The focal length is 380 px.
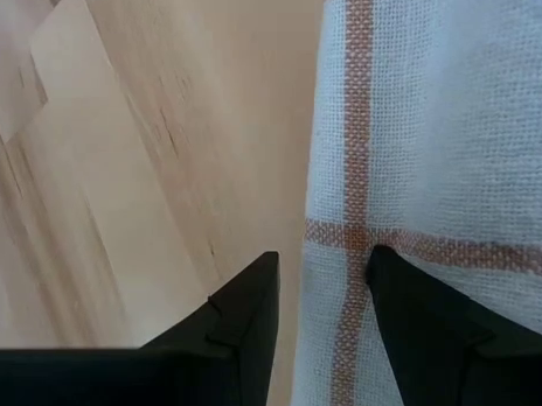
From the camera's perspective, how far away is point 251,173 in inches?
5.11

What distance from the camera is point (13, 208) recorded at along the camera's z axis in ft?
0.66

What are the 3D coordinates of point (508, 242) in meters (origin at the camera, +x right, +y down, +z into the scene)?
(0.056, 0.009, 0.086)

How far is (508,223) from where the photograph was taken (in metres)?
0.09

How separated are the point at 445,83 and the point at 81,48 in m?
0.15

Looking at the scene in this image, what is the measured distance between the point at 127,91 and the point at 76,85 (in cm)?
3.2

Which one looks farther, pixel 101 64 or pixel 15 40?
pixel 15 40

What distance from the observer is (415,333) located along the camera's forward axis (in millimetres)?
75

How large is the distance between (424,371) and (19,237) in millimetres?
207

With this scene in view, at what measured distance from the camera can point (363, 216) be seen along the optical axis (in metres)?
0.11

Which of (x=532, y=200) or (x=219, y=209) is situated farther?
(x=219, y=209)

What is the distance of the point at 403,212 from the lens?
0.10m

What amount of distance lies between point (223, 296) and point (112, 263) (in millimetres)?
110

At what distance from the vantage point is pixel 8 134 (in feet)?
0.65

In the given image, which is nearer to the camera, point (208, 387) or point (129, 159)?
point (208, 387)

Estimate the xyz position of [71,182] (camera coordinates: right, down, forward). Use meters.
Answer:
(-0.090, -0.009, 0.177)

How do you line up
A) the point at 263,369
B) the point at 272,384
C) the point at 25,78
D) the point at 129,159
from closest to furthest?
1. the point at 263,369
2. the point at 272,384
3. the point at 129,159
4. the point at 25,78

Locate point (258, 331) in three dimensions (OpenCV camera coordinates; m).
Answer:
(-0.002, 0.024, 0.071)

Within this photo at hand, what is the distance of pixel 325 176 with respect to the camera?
4.31 inches

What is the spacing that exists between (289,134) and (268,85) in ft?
0.06

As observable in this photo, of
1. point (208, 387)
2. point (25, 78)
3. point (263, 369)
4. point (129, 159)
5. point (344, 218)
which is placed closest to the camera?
point (208, 387)

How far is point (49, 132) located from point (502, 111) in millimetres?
185

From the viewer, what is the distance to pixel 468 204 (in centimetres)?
9.0
